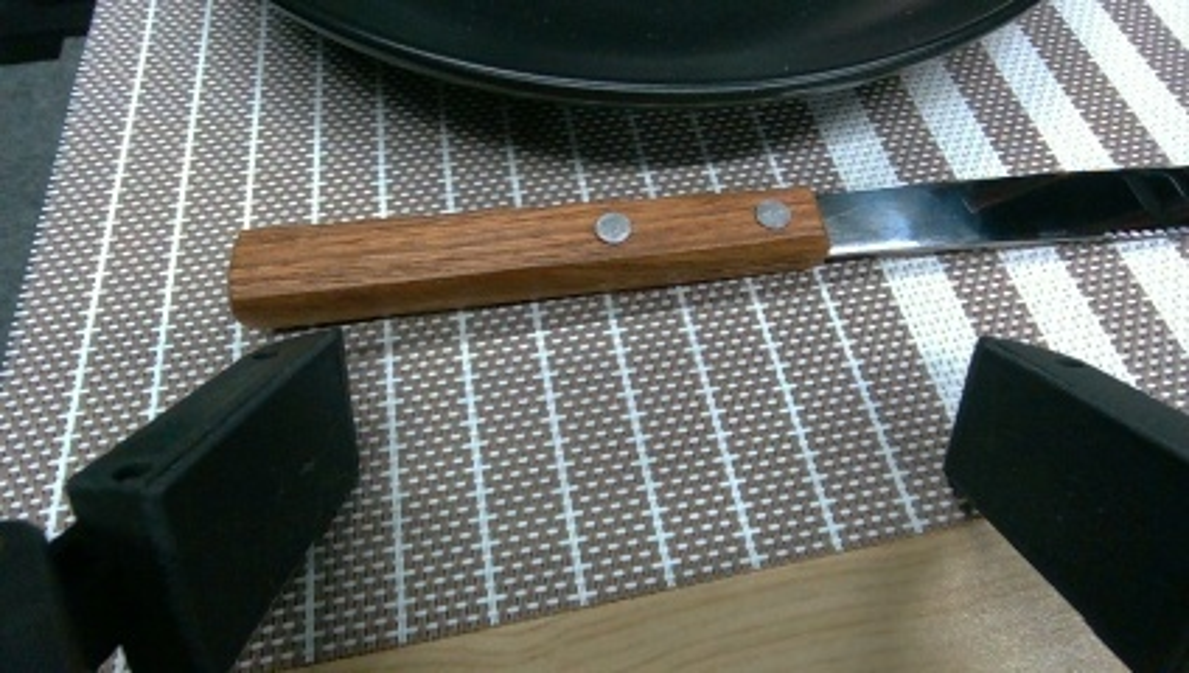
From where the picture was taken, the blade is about 11.5 centimetres away.
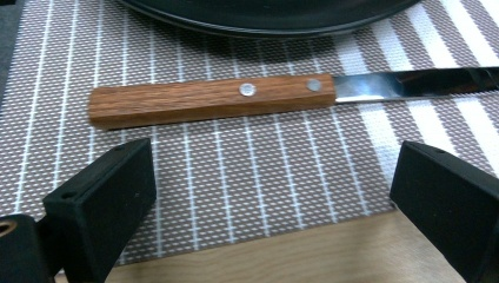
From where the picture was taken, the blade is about 11.5 centimetres away.
